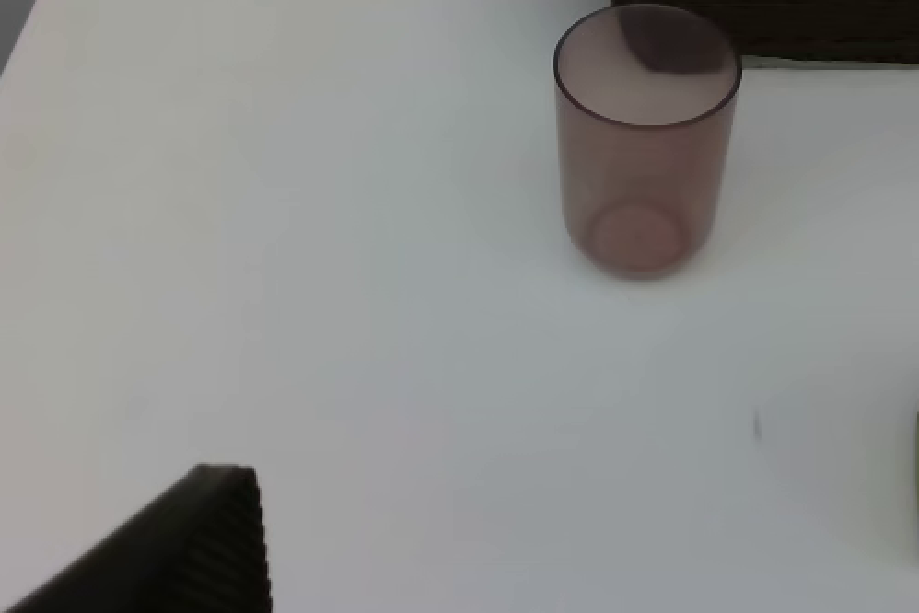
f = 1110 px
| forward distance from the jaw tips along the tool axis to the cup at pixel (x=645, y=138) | 272 mm |
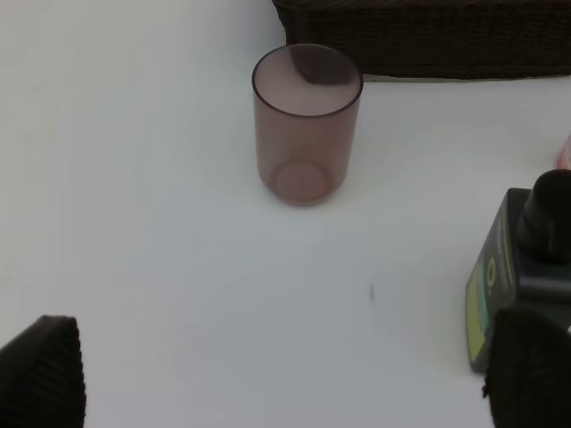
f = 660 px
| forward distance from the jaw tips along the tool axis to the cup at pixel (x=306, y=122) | 271 mm |
